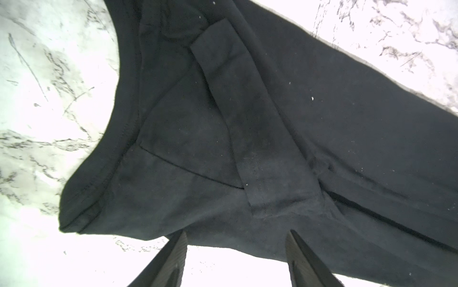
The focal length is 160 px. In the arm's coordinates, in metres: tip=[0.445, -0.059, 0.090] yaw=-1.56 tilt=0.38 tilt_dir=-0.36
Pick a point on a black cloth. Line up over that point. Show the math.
Black cloth: at (261, 138)
Going straight down, the gripper lands at: (224, 191)
Gap right in the picture ~ 0.034 m
Gap up in the picture ~ 0.052 m
Picture right, in the arm's axes = (cos(yaw), sin(yaw)) = (cos(-1.56), sin(-1.56)) = (0.011, -1.000)
Picture up, in the arm's axes = (-sin(yaw), cos(yaw)) = (1.000, 0.011)
Move = gap right * picture right + gap up * picture up = 0.034 * (0.011, -1.000) + 0.052 * (1.000, 0.011) = (0.052, -0.033) m
Goal = tip + move = (0.445, -0.059) + (0.052, -0.033) = (0.497, -0.092) m
Distance to move = sqrt(0.052**2 + (-0.033)**2) = 0.062 m
Lined up before the move (within 0.02 m)? 0.062 >= 0.02, so no
